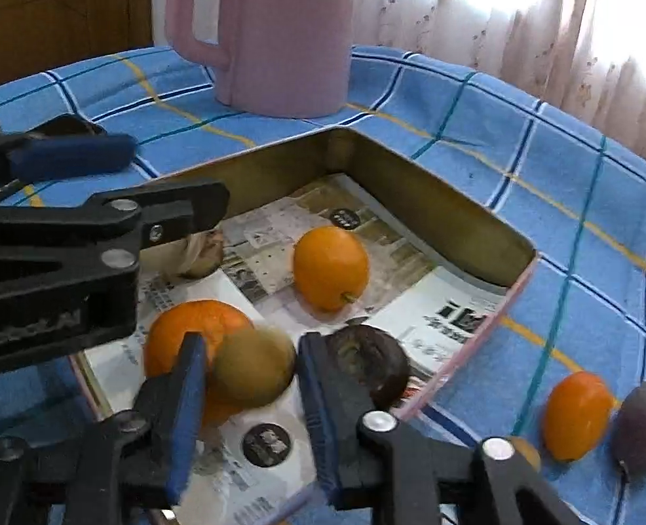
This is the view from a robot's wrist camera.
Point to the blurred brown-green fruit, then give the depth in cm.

x=254, y=366, 10.8 cm

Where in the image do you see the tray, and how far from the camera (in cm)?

x=434, y=209, 22.7 cm

